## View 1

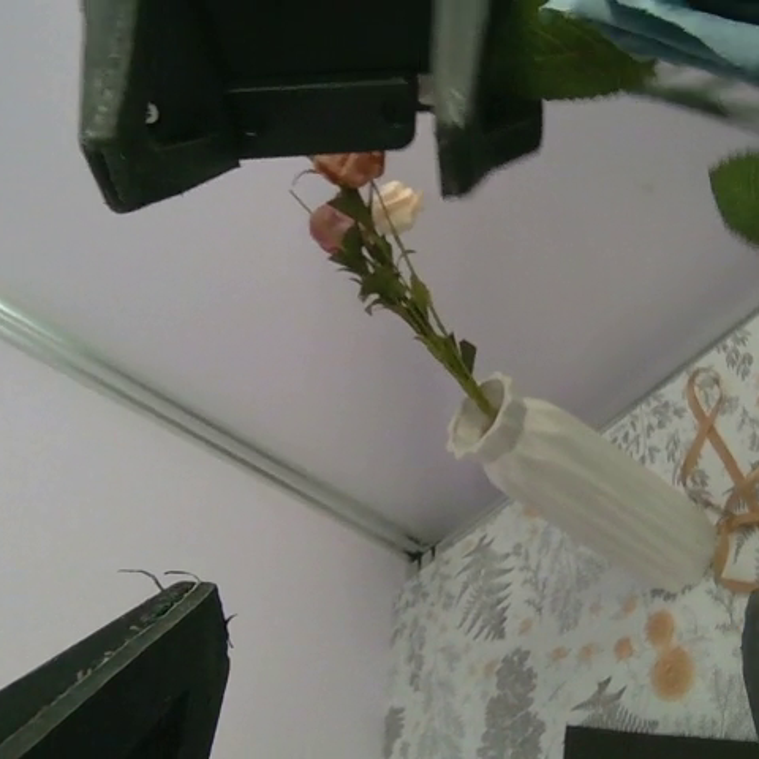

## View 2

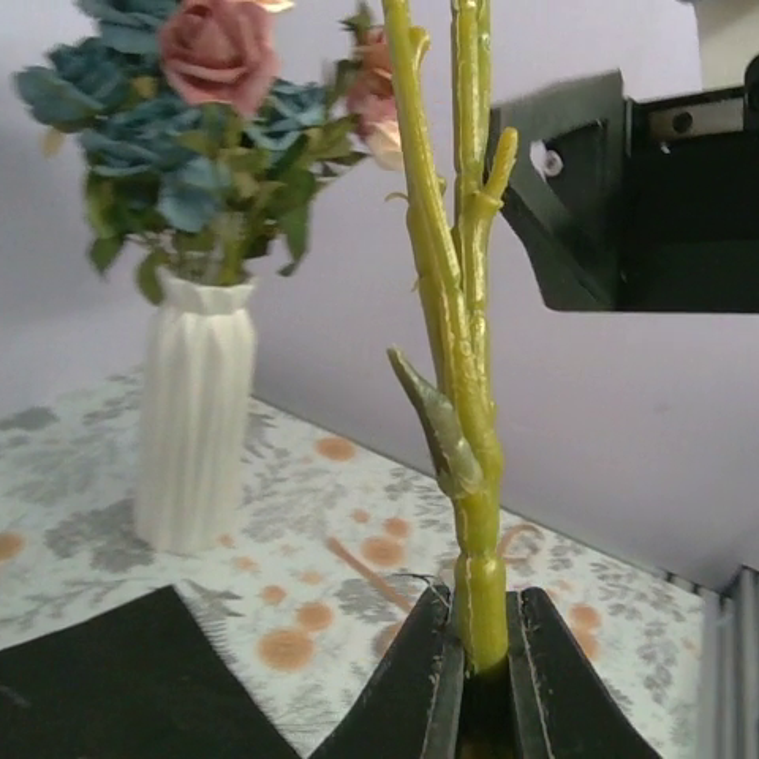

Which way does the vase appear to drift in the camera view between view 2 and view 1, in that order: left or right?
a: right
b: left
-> a
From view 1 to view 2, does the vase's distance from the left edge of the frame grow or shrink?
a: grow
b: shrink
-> b
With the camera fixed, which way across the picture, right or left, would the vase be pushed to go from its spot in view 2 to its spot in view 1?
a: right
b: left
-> a
